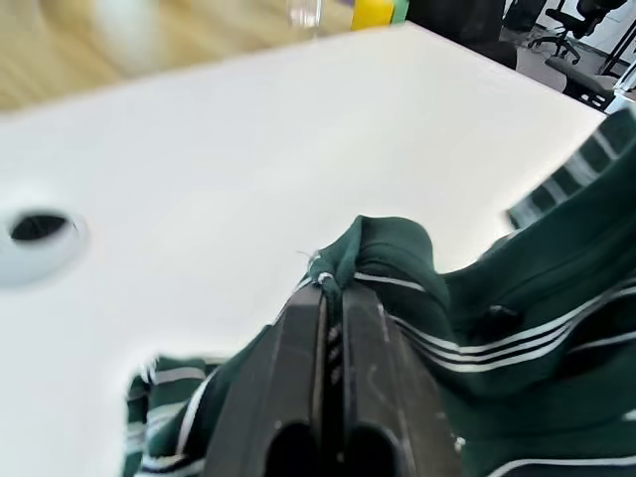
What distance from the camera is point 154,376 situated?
0.123 metres

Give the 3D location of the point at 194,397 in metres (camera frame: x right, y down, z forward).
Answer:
(-0.044, 0.046, 0.101)

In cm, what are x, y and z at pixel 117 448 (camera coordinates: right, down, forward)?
(-8.0, 7.3, 11.5)

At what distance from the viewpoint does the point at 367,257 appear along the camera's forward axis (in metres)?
0.096

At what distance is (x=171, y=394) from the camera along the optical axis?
4.37 inches

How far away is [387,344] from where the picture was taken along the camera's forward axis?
0.066 metres

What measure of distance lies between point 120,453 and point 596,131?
223mm

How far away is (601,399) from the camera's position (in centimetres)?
10.9

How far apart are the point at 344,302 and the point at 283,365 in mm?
23

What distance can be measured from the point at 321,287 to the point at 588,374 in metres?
0.108

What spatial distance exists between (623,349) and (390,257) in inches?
4.09

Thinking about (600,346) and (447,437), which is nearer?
(447,437)

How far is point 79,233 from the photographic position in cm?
17.3

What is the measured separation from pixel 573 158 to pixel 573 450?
0.374 ft

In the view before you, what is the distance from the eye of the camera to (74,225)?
0.575ft

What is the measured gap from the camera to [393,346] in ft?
0.216

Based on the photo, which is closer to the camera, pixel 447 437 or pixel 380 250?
pixel 447 437

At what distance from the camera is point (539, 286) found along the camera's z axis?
11.7cm

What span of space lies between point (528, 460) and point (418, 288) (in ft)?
0.277

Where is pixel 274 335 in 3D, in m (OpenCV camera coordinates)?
(-0.011, 0.017, 0.068)

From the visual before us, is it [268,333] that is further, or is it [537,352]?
[537,352]
